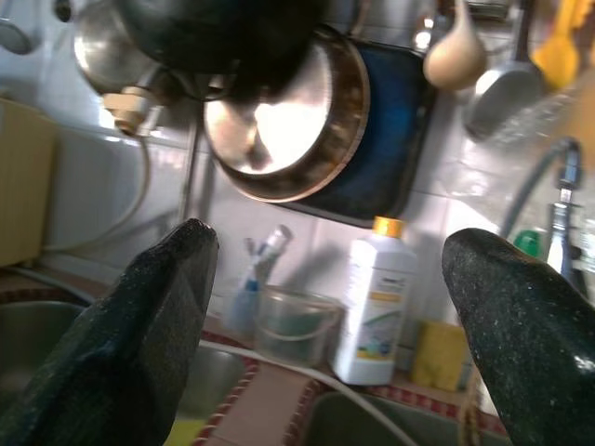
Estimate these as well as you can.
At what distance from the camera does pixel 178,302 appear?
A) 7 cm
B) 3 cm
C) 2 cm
A
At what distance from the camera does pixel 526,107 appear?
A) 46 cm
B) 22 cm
A
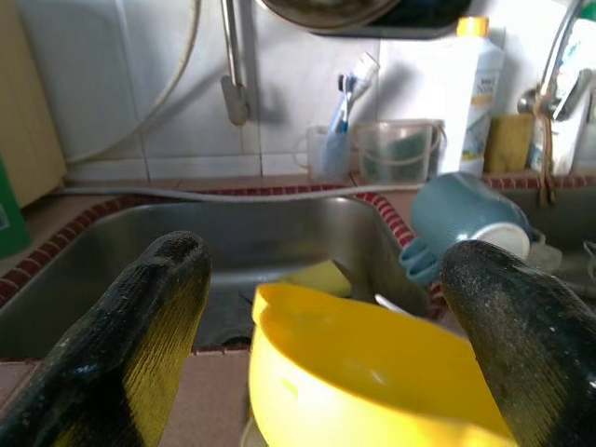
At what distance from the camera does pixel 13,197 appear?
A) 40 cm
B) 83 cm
A
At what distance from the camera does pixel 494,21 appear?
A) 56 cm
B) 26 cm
A
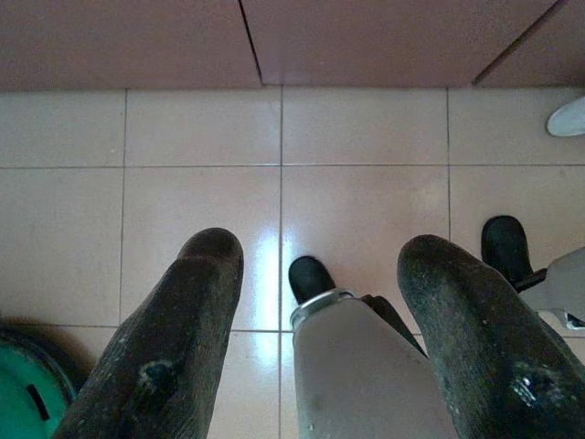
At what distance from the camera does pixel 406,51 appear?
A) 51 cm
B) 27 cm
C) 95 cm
A
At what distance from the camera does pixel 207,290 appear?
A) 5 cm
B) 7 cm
B
